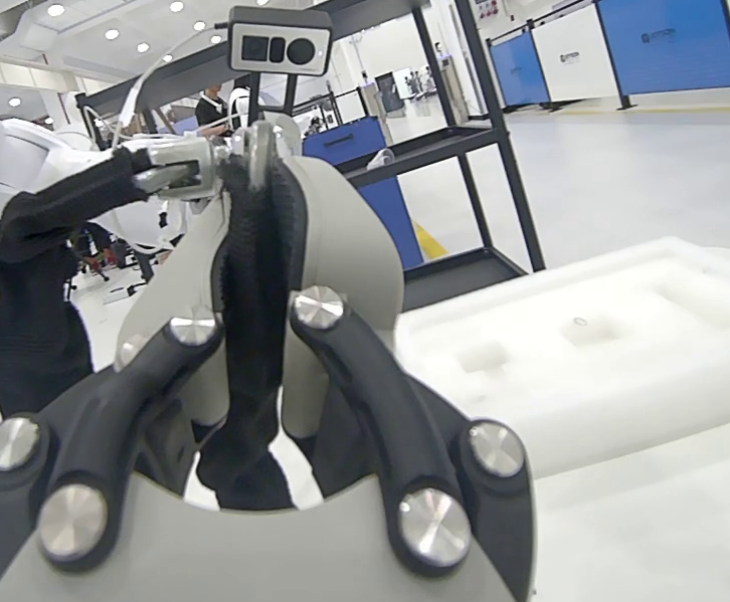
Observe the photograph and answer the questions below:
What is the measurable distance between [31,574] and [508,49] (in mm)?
6524

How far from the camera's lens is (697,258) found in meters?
0.501

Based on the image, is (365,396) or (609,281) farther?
(609,281)

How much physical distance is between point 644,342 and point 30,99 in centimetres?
688.4

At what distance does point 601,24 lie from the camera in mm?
4299

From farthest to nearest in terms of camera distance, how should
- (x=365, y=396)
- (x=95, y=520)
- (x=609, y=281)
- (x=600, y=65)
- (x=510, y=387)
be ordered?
(x=600, y=65), (x=609, y=281), (x=510, y=387), (x=365, y=396), (x=95, y=520)

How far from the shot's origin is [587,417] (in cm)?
36.5

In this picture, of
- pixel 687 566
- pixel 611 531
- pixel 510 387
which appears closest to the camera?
pixel 687 566

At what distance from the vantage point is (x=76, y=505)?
6.2cm

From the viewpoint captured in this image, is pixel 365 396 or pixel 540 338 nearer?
pixel 365 396

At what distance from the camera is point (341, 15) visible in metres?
0.876

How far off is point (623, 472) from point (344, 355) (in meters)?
0.336

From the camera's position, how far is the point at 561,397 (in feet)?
1.242

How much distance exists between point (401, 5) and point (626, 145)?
3128 millimetres

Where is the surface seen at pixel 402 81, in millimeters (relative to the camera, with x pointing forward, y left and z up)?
(5066, -401, 2340)

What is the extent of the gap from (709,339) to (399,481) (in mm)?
401

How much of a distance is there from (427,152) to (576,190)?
7.362 ft

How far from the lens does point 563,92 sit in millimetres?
5089

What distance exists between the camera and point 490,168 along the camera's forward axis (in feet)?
11.479

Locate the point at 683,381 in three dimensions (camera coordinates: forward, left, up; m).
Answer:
(0.364, -0.204, -0.051)

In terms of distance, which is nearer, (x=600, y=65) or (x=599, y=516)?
(x=599, y=516)

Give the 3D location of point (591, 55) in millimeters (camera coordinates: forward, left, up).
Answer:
(4545, -2130, 2261)

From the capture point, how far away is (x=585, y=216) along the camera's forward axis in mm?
2521
